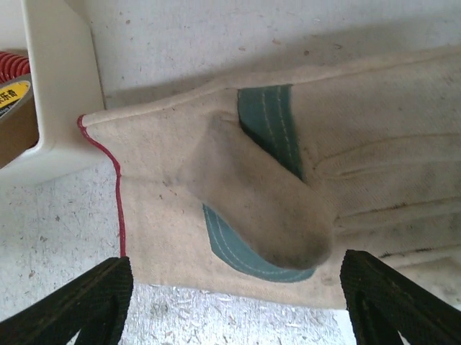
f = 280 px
Work out how much the end effector should move sideways and vertically to point at the red spring at (15, 66). I need it in millimeters.
Answer: left: 183 mm, up: 47 mm
How far away from the fingertips is the white tray at (45, 28) (millimeters)?
Answer: 205 mm
How far in front of the tool tip does the red spring at (15, 66) sit along the gripper's pointing direction, ignoring sideways offset (millimeters)?
Answer: 173 mm
